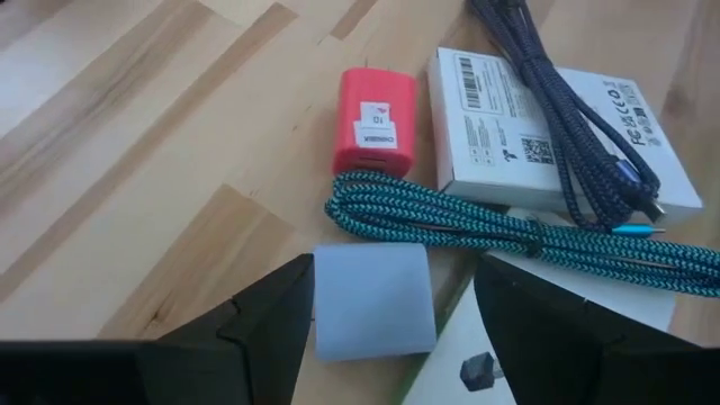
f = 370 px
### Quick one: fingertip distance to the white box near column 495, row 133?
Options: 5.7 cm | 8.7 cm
8.7 cm

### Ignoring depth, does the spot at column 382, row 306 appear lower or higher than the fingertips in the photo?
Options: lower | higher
lower

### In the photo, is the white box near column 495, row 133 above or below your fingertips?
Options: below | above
above

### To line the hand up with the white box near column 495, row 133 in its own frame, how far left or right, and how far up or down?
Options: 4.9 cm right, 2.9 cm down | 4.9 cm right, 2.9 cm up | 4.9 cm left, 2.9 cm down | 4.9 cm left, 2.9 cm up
4.9 cm right, 2.9 cm up

